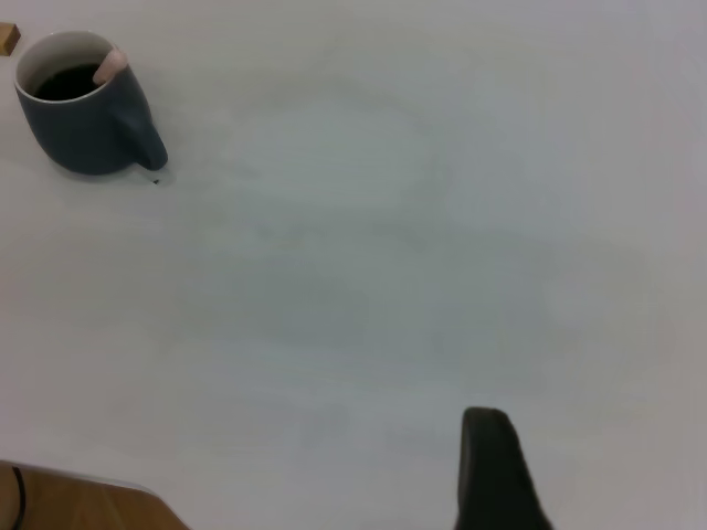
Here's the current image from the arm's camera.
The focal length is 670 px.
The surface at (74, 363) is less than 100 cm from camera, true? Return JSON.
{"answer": true}
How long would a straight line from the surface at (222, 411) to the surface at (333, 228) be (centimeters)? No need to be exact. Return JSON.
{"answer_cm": 18}
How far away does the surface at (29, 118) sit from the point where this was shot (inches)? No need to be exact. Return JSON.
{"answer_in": 22}
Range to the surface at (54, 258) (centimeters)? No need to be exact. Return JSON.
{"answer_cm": 54}
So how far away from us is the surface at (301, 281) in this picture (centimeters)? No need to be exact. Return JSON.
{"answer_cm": 54}
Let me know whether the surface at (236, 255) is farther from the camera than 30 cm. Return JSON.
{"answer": true}
